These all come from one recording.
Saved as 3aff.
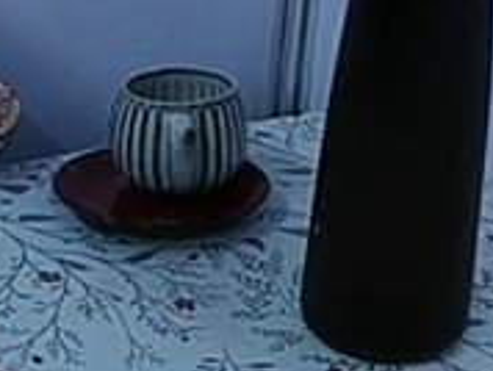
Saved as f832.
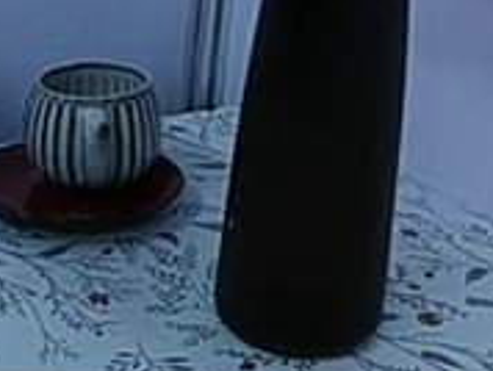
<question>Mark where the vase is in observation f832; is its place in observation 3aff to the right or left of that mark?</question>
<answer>Right.</answer>
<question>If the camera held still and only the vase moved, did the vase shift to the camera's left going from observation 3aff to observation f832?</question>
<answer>Yes.</answer>
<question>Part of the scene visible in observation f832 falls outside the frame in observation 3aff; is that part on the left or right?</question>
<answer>Right.</answer>
